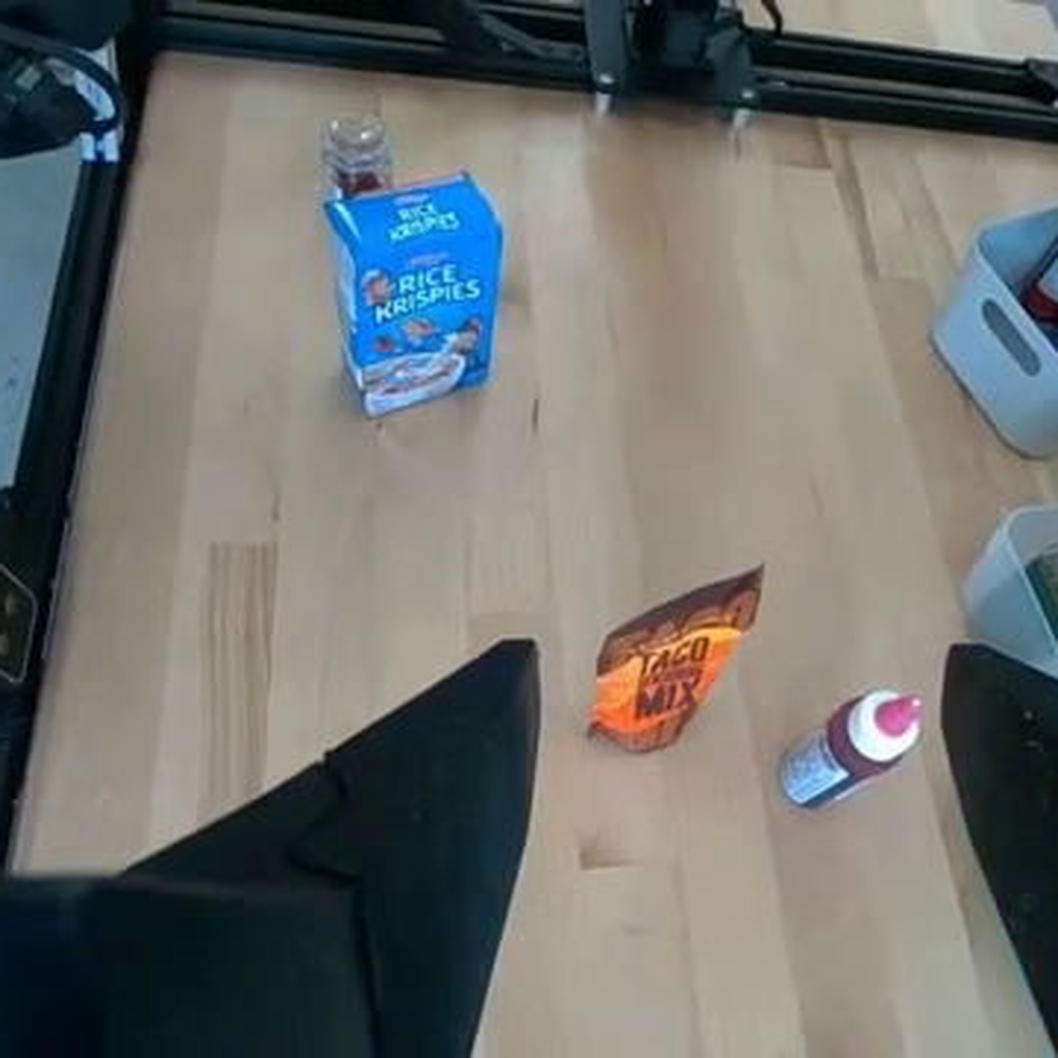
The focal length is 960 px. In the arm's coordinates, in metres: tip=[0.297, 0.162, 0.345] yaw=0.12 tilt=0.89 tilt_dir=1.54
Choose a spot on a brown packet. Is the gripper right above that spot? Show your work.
Brown packet: pixel (662, 656)
Where the gripper would land: (534, 964)
Offset right in the image ≈ 0.042 m
Offset up in the image ≈ 0.116 m
Image right, in the arm's axes = (cos(yaw), sin(yaw)) = (cos(0.12), sin(0.12)) = (0.993, 0.120)
Image up, in the arm's axes = (-sin(yaw), cos(yaw)) = (-0.120, 0.993)
Move = offset right · image right + offset up · image up = 0.042 · (0.993, 0.120) + 0.116 · (-0.120, 0.993) = (0.028, 0.120) m
Goal = tip + move = (0.297, 0.162) + (0.028, 0.120) = (0.325, 0.282) m
Length of the move = √(0.028² + 0.120²) = 0.123 m
Lined up (within 0.02 m)? 0.123 ≥ 0.02, so no
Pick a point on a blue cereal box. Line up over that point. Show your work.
Blue cereal box: pixel (415, 233)
Where the gripper would land: (534, 964)
Offset right in the image ≈ -0.083 m
Offset up in the image ≈ 0.295 m
Image right, in the arm's axes = (cos(yaw), sin(yaw)) = (cos(0.12), sin(0.12)) = (0.993, 0.120)
Image up, in the arm's axes = (-sin(yaw), cos(yaw)) = (-0.120, 0.993)
Move = offset right · image right + offset up · image up = -0.083 · (0.993, 0.120) + 0.295 · (-0.120, 0.993) = (-0.118, 0.283) m
Goal = tip + move = (0.297, 0.162) + (-0.118, 0.283) = (0.179, 0.445) m
Length of the move = √((-0.118)² + 0.283²) = 0.307 m
Lined up already (within 0.02 m)? 0.307 ≥ 0.02, so no
